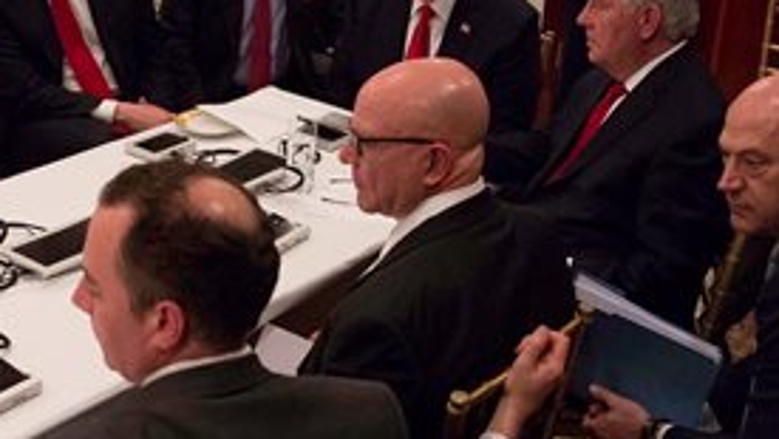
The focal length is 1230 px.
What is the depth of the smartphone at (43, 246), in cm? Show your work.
Edges: (5, 254), (88, 224)
Actual size across the line of sight ≈ 16.2 cm
Size in the image = sqrt((88 - 5)^2 + (254 - 224)^2) = 88 px
Depth = focal length * actual size / size in the image = 1230 * 16.2 / 88 = 226.4 cm
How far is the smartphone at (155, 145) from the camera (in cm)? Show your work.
Edges: (125, 151), (190, 139)
Actual size across the line of sight ≈ 15.4 cm
Size in the image = sqrt((190 - 125)^2 + (151 - 139)^2) = 66 px
Depth = focal length * actual size / size in the image = 1230 * 15.4 / 66 = 287.0 cm
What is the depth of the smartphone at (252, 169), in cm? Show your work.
Edges: (217, 166), (286, 166)
Actual size across the line of sight ≈ 15.2 cm
Size in the image = 286 - 217 = 69 px
Depth = focal length * actual size / size in the image = 1230 * 15.2 / 69 = 271.0 cm
